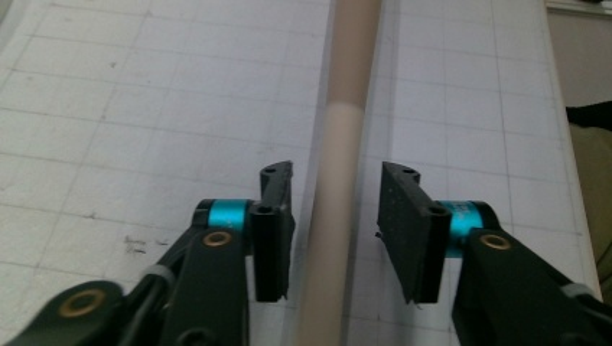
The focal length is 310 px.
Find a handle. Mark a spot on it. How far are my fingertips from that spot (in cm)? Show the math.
Where the fingertips would meet: pixel (332, 193), depth: about 11.4 cm
Handle: pixel (352, 49), depth: about 12.5 cm
Forward = object depth - fingertip depth = 12.5 - 11.4 = 1.1 cm
Right of the fingertips: about 0.9 cm
Down from the fingertips: about -5.7 cm
Total distance = sqrt(forward^2 + right^2 + down^2) = sqrt(1.1^2 + 0.9^2 + (-5.7)^2) = 5.9 cm
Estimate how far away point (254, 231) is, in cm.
7.0
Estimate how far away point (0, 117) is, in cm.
13.0
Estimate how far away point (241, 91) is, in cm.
13.6
